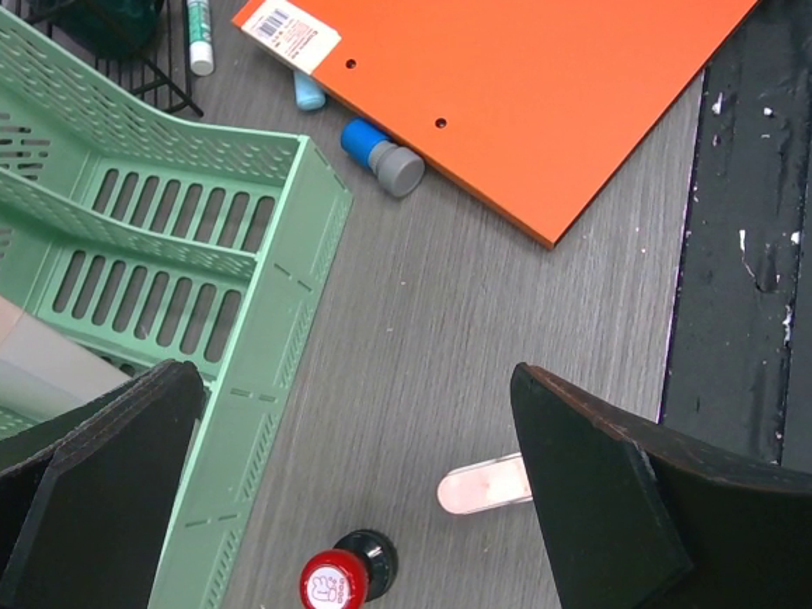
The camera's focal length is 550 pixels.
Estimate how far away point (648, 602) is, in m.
0.080
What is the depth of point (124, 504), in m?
0.104
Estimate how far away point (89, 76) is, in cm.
34.1
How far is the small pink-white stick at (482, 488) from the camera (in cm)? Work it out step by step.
Actual span ≈ 2.5 cm
Edge pixels: (476, 464), (488, 510)
Span in pixels = √((488 − 476)² + (510 − 464)²) = 48 px
Distance from the camera = focal length × actual span ÷ span in pixels = 550 × 2.5 ÷ 48 = 28.6 cm
